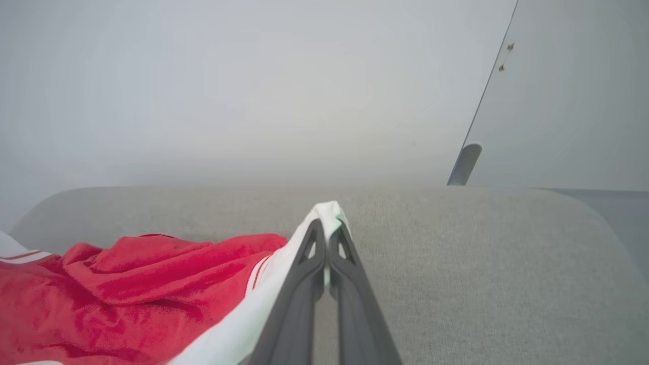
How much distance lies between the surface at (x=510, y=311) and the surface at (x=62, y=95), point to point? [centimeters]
That's roughly 86.8 centimeters.
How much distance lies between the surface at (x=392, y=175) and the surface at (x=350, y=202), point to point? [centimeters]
That's roughly 24.3 centimeters.
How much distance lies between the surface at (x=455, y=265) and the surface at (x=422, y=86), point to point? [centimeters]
That's roughly 29.7 centimeters.
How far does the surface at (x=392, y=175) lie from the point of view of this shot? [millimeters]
It's about 607 millimeters away.
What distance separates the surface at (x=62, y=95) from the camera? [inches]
I'd say 20.0 inches.
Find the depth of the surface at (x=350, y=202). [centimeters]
The camera is 40.4 centimeters from the surface at (x=350, y=202).
